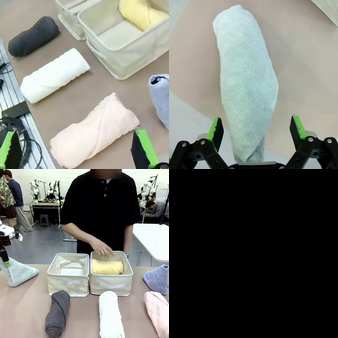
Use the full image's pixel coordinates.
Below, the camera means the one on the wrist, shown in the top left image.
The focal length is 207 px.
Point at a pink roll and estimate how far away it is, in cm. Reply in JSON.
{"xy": [92, 132], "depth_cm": 46.9}
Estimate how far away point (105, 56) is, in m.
0.578
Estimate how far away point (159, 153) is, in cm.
46.6
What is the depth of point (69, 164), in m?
0.461
